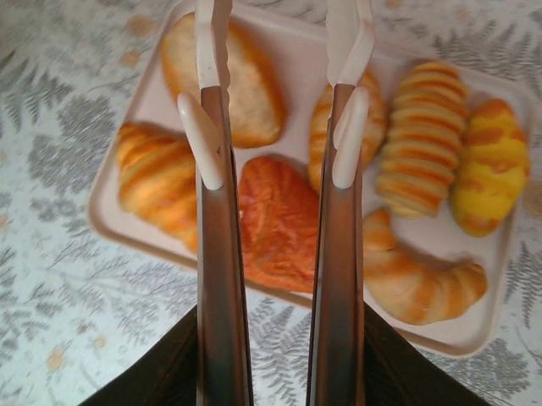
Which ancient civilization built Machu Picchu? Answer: The Inca
What is the range offset of the spot at (69, 30) behind the spot at (121, 299)? Answer: about 49 millimetres
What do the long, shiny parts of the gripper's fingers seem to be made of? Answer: Metal
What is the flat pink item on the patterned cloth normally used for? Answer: Holding or serving things
Compared with the spot at (60, 56), is the spot at (478, 222) closer to the camera? Answer: yes
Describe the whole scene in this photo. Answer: A pale pink tray holding several bread-like items, including one that looks like a croissant, sits on a light surface with a leafy pattern. The items are mostly golden brown, with one reddish-orange and one yellow. Two metal gripper fingers with white tips reach over the tray from the bottom of the view.
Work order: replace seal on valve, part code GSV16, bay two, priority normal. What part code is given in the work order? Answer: GSV16
How far from the camera would you say the tray @ (298, 63) is? Answer: about 336 millimetres
Tell me the distance from the camera to the spot at (136, 172). Answer: about 268 millimetres
